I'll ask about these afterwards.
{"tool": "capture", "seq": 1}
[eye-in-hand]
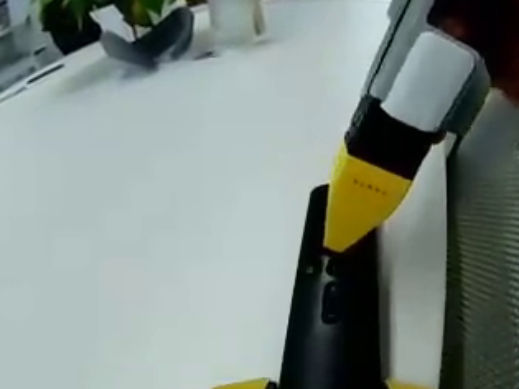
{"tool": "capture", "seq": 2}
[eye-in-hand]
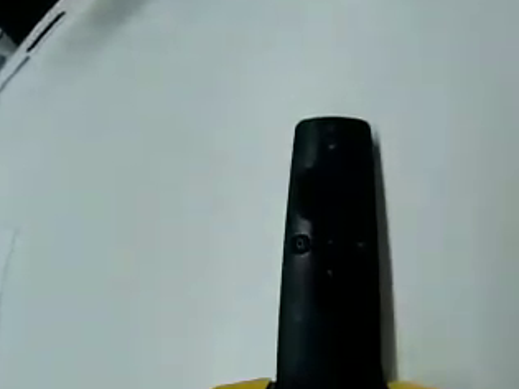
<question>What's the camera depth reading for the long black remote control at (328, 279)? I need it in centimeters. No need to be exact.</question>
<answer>12 centimeters</answer>
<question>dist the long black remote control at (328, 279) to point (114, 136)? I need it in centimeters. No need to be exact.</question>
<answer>21 centimeters</answer>
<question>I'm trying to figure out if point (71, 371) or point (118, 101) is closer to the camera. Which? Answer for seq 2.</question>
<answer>Point (71, 371)</answer>
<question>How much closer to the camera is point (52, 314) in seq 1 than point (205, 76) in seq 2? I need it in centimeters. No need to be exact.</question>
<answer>8 centimeters</answer>
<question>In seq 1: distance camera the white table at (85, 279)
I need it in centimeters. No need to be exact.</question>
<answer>19 centimeters</answer>
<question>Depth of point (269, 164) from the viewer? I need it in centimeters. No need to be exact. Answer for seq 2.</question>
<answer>18 centimeters</answer>
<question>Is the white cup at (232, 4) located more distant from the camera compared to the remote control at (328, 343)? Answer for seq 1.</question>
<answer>Yes</answer>
